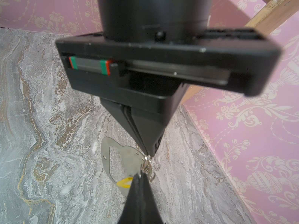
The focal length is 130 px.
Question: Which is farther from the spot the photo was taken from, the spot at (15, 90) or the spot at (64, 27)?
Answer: the spot at (64, 27)

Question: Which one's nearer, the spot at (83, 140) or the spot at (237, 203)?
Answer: the spot at (83, 140)

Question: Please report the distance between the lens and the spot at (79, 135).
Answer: roughly 35.1cm

